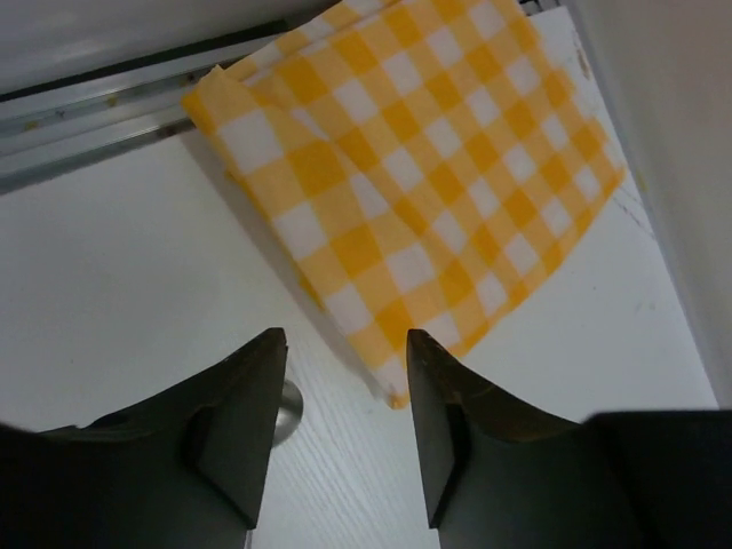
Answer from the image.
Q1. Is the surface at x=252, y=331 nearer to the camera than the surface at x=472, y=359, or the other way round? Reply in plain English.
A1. In the comparison between the surface at x=472, y=359 and the surface at x=252, y=331, the closer to the camera is the surface at x=252, y=331.

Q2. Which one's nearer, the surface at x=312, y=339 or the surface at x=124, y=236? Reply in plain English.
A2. From the camera's viewpoint, the closer of the surface at x=312, y=339 and the surface at x=124, y=236 is the surface at x=124, y=236.

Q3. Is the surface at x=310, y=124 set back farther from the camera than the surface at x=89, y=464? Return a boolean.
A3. true

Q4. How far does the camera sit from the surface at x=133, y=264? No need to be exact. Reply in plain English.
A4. From the viewpoint of this photo, the surface at x=133, y=264 is 236 mm away.

